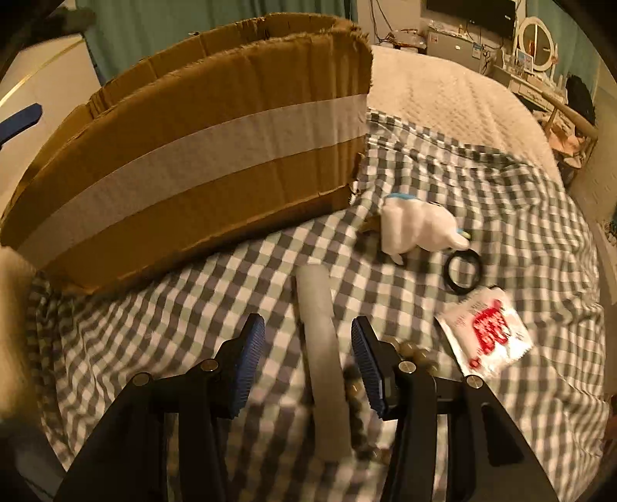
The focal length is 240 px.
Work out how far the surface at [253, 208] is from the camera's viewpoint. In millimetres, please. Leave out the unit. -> 145
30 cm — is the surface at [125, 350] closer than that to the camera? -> Yes
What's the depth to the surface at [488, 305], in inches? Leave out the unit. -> 5.4
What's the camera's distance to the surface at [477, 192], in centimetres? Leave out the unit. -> 19.0
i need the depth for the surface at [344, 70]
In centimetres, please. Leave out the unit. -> 8.8
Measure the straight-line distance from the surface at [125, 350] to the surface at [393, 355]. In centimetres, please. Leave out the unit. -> 19.5
